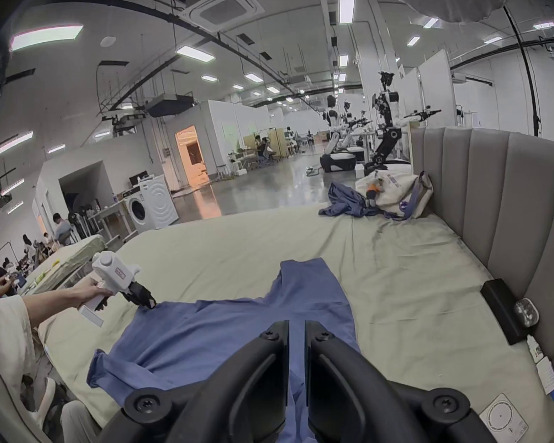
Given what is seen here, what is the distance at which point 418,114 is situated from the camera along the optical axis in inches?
66.89

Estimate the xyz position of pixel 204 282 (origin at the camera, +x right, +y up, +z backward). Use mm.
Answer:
(-236, -191, -610)

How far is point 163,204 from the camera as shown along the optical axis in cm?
307.2

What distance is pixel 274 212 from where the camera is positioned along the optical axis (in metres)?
1.08

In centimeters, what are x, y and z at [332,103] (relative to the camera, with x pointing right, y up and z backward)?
(105.0, 239.2, -354.8)

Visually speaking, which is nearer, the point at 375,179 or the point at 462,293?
the point at 462,293

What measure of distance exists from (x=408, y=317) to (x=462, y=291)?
16.2cm

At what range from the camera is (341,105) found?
4015mm

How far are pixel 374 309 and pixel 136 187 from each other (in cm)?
345.2

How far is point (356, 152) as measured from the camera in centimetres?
411.5

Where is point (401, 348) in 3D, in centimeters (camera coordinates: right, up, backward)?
(21.5, -22.0, -25.9)

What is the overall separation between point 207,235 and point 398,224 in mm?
864

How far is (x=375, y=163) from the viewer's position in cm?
228.9

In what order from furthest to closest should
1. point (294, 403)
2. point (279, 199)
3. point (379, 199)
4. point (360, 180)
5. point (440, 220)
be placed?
1. point (279, 199)
2. point (360, 180)
3. point (379, 199)
4. point (440, 220)
5. point (294, 403)

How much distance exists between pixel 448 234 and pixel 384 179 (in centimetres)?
39.1

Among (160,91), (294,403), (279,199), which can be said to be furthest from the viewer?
(160,91)

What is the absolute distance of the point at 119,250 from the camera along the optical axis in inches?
47.77

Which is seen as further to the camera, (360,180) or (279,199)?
(279,199)

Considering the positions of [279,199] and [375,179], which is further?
[279,199]

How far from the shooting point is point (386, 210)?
29.06 inches

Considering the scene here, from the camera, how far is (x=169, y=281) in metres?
0.66

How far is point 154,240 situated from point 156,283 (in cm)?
62.3

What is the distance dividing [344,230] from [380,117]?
2.41 metres
